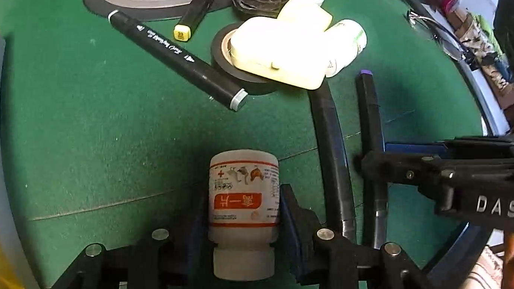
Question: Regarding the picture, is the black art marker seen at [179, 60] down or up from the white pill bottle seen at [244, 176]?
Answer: up

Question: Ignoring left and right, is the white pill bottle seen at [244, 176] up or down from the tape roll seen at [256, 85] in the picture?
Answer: down

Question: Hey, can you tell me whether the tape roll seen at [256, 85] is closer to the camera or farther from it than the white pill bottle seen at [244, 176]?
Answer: farther

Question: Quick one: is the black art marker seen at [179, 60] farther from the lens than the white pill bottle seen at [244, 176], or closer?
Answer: farther

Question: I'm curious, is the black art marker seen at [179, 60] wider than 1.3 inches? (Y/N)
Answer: N

